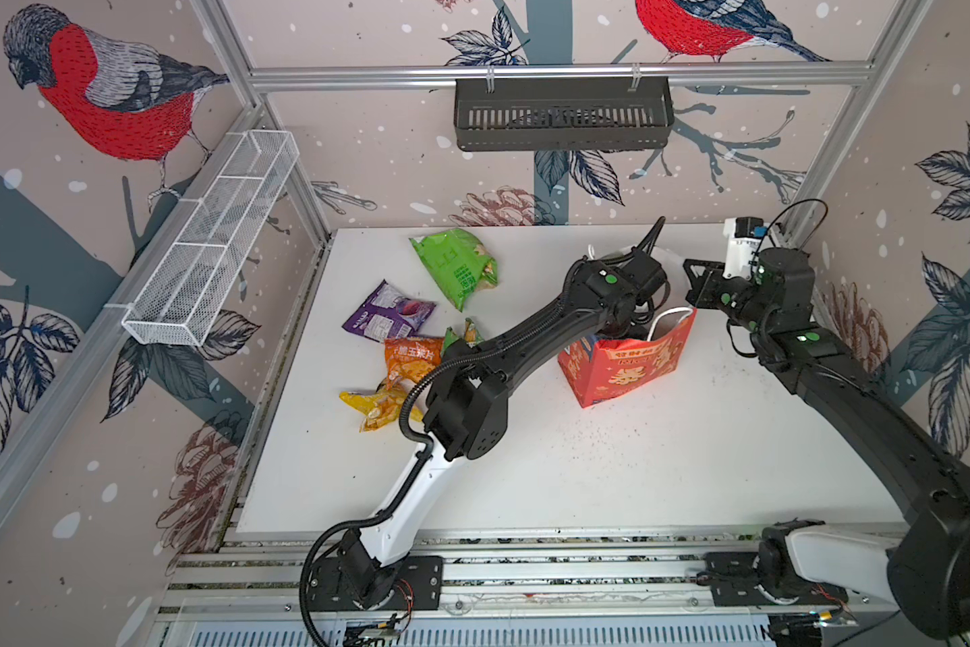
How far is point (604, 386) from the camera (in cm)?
84.7
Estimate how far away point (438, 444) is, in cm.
59.7
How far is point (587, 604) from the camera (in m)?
0.73
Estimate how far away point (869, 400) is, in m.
0.51
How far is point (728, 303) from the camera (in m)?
0.70
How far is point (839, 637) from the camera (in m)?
0.70
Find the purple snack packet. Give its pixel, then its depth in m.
(385, 315), 1.020 m
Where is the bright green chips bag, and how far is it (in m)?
(463, 265), 1.064 m
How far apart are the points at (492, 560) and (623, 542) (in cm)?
21.5
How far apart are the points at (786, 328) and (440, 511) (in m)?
0.61
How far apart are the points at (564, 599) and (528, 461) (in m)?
0.21
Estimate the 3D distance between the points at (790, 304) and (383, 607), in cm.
71.1
